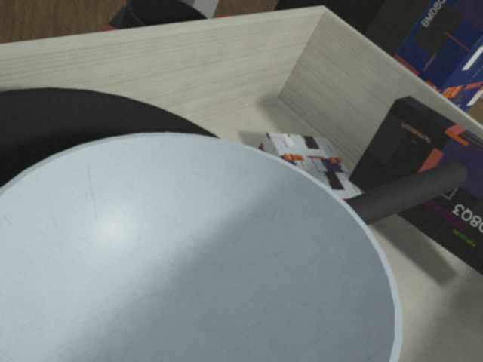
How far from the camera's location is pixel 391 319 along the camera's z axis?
203 mm

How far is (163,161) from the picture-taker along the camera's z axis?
27.3 cm

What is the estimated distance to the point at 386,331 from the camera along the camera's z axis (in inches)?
8.01

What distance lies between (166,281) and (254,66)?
29.4cm

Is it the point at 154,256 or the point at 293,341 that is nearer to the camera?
the point at 293,341

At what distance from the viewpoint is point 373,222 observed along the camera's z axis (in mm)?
348

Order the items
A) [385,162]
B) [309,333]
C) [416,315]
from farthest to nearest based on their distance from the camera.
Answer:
[385,162], [416,315], [309,333]

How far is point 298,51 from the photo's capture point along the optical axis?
0.561m

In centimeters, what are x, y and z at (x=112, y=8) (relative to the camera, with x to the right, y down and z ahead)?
(-52.2, -69.9, 208.3)

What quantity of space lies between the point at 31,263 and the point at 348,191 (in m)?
0.315

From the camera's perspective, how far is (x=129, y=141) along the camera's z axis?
0.259m

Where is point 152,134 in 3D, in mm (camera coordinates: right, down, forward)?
(-46, -24, 264)

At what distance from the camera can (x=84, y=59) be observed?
327 mm

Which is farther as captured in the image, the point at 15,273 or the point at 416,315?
the point at 416,315

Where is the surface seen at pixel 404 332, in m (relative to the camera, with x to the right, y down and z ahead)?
(0.133, 0.124, 0.419)

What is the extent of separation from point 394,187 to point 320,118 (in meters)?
0.232

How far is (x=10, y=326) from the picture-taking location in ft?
0.700

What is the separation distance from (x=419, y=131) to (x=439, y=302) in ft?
0.511

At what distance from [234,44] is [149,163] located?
0.215 meters

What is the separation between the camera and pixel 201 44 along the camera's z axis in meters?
0.413

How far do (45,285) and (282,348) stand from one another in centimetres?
11.6

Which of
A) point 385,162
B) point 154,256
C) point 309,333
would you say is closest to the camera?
point 309,333
